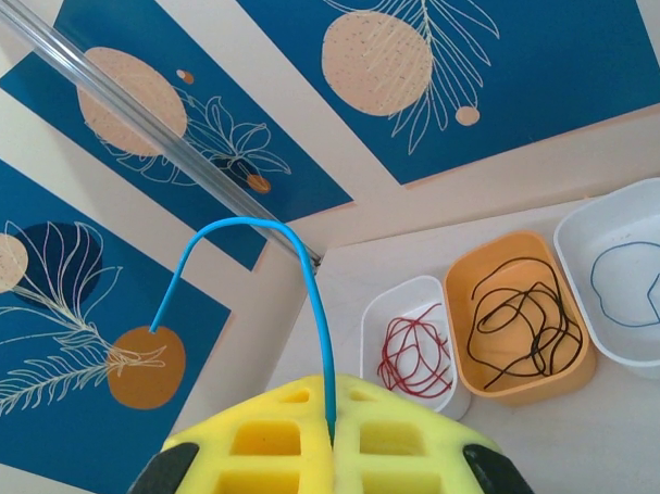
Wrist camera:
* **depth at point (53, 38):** 0.790 m
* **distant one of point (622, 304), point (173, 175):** point (173, 175)
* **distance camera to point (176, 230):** 0.928 m
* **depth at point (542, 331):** 0.585 m
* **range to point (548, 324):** 0.590 m
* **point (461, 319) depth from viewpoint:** 0.656 m
